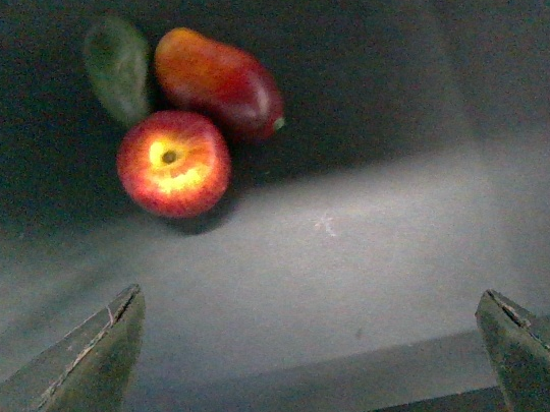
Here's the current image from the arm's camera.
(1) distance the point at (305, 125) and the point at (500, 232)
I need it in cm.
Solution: About 17.5 cm.
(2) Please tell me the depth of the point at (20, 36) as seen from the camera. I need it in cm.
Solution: About 37.8 cm.
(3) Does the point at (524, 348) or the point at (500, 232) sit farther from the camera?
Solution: The point at (500, 232).
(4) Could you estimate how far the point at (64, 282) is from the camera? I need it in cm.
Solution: About 32.5 cm.
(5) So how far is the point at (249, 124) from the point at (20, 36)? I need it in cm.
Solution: About 25.0 cm.
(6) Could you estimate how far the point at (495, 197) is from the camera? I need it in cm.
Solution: About 31.5 cm.
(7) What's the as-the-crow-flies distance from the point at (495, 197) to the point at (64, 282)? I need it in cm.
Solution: About 34.9 cm.
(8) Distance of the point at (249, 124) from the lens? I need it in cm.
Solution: About 30.4 cm.
